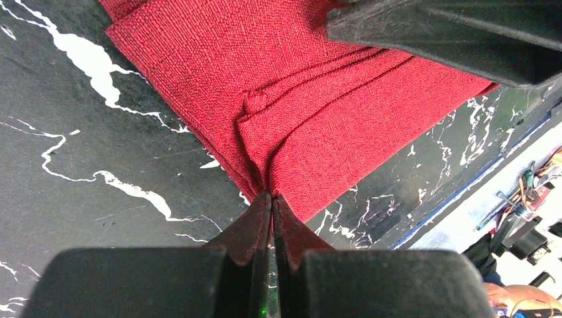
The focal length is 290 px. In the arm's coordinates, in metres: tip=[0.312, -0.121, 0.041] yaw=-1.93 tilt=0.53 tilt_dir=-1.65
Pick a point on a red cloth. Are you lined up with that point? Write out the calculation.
Red cloth: at (303, 106)
Where the gripper would land: (260, 181)
Offset right in the image ≈ 0.025 m
Offset up in the image ≈ 0.038 m
Image right, in the arm's axes = (cos(yaw), sin(yaw)) = (cos(-1.93), sin(-1.93)) = (-0.352, -0.936)
Image up, in the arm's axes = (-sin(yaw), cos(yaw)) = (0.936, -0.352)
Move = offset right × image right + offset up × image up = 0.025 × (-0.352, -0.936) + 0.038 × (0.936, -0.352) = (0.027, -0.037) m
Goal = tip + move = (0.312, -0.121) + (0.027, -0.037) = (0.339, -0.158) m
Distance to move = √(0.027² + (-0.037)²) = 0.046 m
Lined up (within 0.02 m)? 0.046 ≥ 0.02, so no
